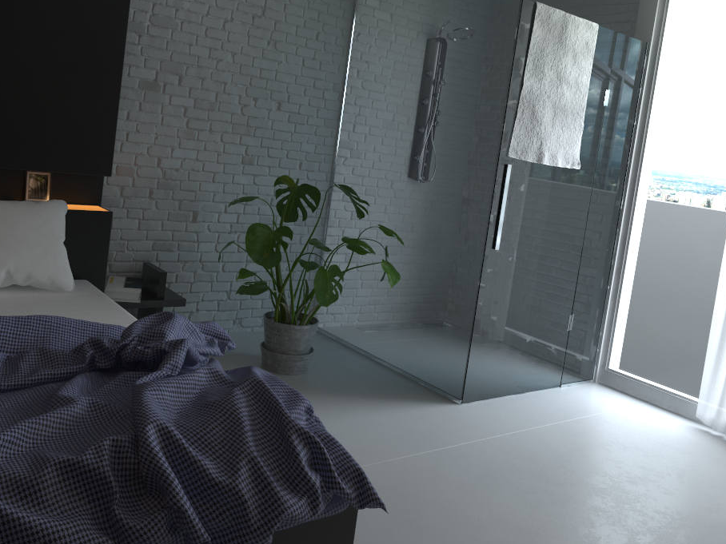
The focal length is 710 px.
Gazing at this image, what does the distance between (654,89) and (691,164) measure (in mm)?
498

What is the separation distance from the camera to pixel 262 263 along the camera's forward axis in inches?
132

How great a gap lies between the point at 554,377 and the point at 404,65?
2.04 metres

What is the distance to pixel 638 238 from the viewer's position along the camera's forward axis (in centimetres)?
433

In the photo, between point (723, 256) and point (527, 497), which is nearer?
point (527, 497)

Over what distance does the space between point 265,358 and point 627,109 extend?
255cm

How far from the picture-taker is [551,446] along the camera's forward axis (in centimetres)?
339

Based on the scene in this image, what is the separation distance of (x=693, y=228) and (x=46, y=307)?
341cm

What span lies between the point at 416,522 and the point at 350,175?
8.08 feet

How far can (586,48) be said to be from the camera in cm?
378

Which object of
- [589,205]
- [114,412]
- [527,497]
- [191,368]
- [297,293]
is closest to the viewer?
[114,412]

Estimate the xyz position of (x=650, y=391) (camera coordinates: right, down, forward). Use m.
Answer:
(1.68, 0.69, 4.24)

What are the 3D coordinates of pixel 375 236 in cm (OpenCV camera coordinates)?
(8, -22, 431)

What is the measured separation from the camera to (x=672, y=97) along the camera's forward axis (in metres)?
4.12

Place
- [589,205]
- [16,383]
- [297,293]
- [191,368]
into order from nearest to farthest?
[16,383]
[191,368]
[589,205]
[297,293]

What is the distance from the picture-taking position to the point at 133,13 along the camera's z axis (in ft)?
11.9

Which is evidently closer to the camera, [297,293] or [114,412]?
[114,412]

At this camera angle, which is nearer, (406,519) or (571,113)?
(406,519)

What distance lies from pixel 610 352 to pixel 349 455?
3.07 m

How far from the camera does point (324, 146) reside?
15.0 feet

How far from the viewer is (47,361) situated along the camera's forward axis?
6.70 ft

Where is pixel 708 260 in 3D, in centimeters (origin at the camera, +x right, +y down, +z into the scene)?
(194, -7, 400)

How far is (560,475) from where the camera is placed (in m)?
3.10
